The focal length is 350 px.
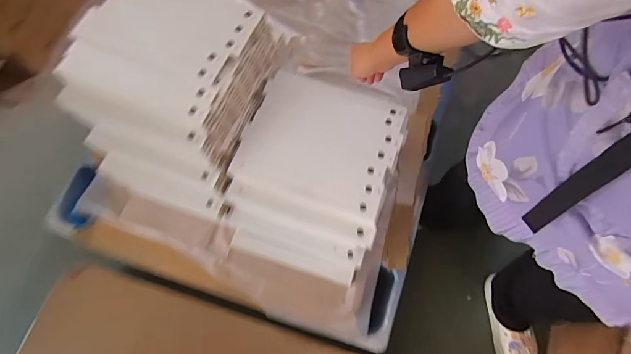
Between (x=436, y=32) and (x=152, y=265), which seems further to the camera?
(x=152, y=265)

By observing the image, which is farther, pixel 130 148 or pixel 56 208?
pixel 56 208

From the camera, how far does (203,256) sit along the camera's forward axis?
942 millimetres

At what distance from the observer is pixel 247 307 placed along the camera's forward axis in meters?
0.921

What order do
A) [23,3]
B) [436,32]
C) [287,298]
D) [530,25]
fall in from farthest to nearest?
[23,3] → [287,298] → [436,32] → [530,25]

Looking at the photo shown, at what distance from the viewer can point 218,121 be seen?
2.335 feet

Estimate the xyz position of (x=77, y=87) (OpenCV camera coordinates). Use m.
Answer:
(-0.498, -0.188, 0.739)

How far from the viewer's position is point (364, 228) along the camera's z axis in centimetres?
73.0

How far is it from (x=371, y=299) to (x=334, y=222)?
0.286m

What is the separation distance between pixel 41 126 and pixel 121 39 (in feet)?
2.958

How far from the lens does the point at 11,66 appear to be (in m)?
1.270

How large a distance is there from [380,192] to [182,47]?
515 millimetres

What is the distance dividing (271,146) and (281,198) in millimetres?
122

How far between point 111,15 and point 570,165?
907 millimetres

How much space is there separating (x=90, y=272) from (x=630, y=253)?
123.2 cm

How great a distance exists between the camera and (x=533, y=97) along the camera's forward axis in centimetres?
53.3

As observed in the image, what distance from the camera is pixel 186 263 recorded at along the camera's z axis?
940mm

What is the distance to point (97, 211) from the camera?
990 millimetres

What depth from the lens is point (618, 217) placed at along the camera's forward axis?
0.497 meters

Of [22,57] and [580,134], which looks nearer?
[580,134]

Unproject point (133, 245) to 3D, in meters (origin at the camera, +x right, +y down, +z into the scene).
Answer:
(-0.492, 0.185, 0.957)

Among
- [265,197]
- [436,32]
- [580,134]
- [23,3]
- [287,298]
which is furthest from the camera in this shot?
[23,3]

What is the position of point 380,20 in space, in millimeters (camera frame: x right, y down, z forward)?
(238, -573, 1294)
